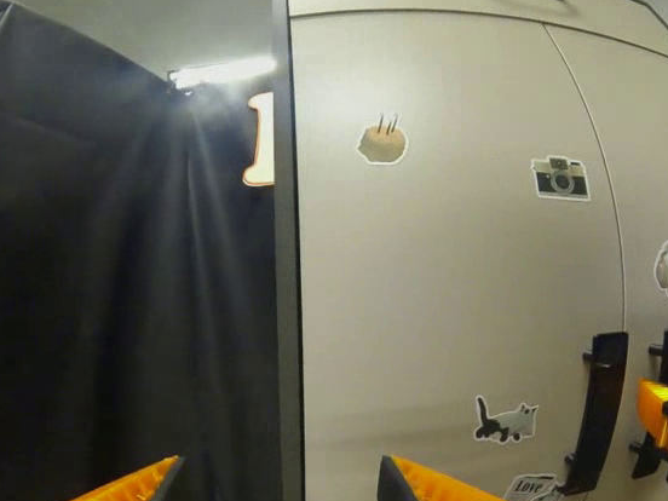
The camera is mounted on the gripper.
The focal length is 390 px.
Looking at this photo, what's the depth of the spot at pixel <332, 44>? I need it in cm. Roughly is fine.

30

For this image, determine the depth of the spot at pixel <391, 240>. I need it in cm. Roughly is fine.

27

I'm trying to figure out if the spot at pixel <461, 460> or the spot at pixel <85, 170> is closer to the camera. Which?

spot at pixel <461, 460>

